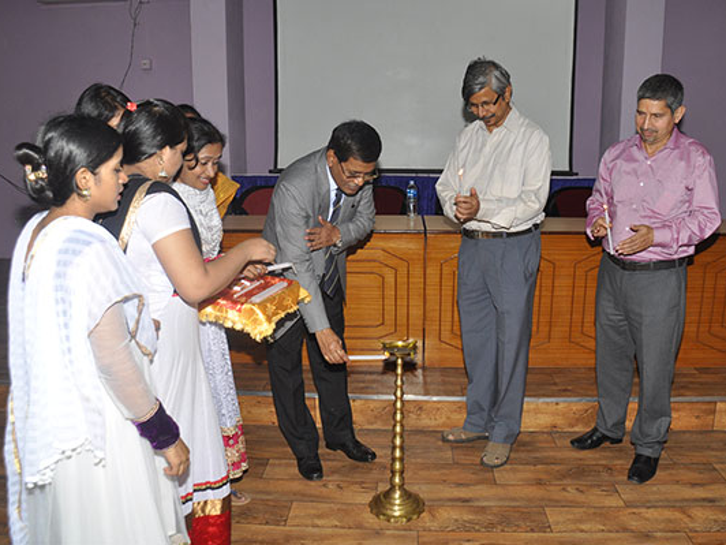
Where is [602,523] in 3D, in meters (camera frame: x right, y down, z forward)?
(0.95, 0.99, 2.39)

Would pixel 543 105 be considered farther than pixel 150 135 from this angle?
Yes

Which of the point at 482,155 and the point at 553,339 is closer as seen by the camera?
the point at 482,155

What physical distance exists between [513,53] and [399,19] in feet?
4.35

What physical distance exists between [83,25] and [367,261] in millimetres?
5433

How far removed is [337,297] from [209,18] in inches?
195

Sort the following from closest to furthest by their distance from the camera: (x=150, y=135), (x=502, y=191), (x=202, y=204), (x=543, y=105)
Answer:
(x=150, y=135) → (x=202, y=204) → (x=502, y=191) → (x=543, y=105)

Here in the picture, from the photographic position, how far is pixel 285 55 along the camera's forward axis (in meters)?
6.97

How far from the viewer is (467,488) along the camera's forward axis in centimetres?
267

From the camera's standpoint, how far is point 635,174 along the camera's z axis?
2.64m

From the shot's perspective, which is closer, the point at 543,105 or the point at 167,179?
the point at 167,179

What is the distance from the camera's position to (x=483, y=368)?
9.58 ft

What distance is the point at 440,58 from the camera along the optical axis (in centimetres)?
677

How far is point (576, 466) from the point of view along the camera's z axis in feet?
9.30

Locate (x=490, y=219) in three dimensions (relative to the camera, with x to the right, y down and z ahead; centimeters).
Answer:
(56, -23, 268)

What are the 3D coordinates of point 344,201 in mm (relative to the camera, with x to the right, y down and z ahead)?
(-77, -298, 2572)

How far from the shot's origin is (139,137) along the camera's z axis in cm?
166

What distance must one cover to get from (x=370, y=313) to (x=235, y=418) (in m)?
1.29

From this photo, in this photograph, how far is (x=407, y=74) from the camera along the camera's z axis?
6859 millimetres

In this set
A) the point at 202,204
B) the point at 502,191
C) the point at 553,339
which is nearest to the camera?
the point at 202,204

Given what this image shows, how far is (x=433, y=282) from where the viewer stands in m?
3.51

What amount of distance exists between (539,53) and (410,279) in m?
4.37

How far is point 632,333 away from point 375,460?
1.32 metres
